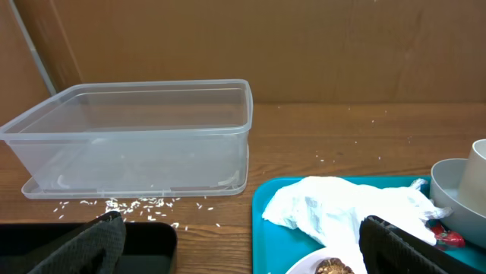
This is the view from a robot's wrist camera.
Is the white napkin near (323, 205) at a distance of less than 8 centimetres from the tips of the gripper fingers?
Answer: no
The big teal serving tray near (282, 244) closer than 10 centimetres to the fingertips?
Answer: no
to reach the white shallow bowl near (348, 253) the gripper should move how much each direction in its frame
Use a full sentence.
Answer: That's 10.2 centimetres to the right, 13.5 centimetres down and 9.5 centimetres forward.
